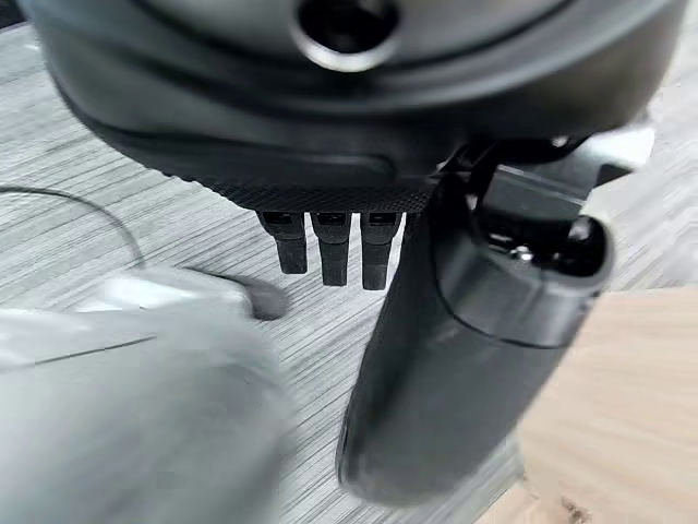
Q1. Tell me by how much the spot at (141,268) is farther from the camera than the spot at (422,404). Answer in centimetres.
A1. It's 43.2 cm deeper.

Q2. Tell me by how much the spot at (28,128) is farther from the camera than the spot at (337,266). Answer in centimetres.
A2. It's 28.5 cm deeper.

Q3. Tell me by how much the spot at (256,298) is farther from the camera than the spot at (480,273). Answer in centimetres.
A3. It's 50.1 cm deeper.

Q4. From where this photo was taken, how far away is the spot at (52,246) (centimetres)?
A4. Depth: 47.7 cm.

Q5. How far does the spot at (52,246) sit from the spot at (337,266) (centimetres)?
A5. Somewhere around 52.7 cm.

